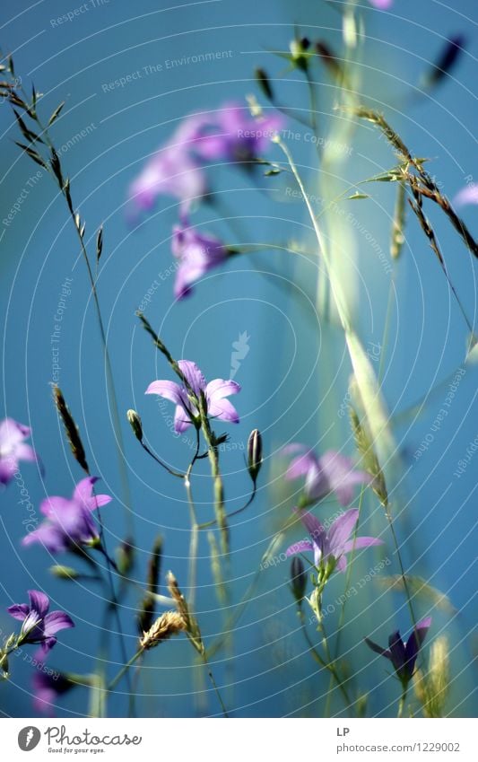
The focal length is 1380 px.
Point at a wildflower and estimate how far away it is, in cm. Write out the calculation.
Pixel: (171, 170)
Opposite edges: (143, 211), (204, 119)
Apparent size = sqrt((204 - 143)^2 + (211 - 119)^2) = 110 px
Actual size: about 4.1 cm
Depth = focal length * actual size / apparent size = 1380 * 4.1 / 110 = 51.4 cm
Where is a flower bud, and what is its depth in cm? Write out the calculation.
Pixel: (254, 454)
Opposite edges: (254, 483), (255, 429)
Apparent size = sqrt((255 - 254)^2 + (483 - 429)^2) = 54 px
Actual size: about 2.0 cm
Depth = focal length * actual size / apparent size = 1380 * 2.0 / 54 = 51.1 cm
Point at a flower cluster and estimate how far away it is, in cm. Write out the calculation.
Pixel: (193, 182)
Opposite edges: (175, 295), (230, 103)
Apparent size = sqrt((230 - 175)^2 + (295 - 103)^2) = 200 px
Actual size: about 7.4 cm
Depth = focal length * actual size / apparent size = 1380 * 7.4 / 200 = 51.1 cm
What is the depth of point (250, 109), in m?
0.51
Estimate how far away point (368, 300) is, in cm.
51.1
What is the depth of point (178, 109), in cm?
51.5
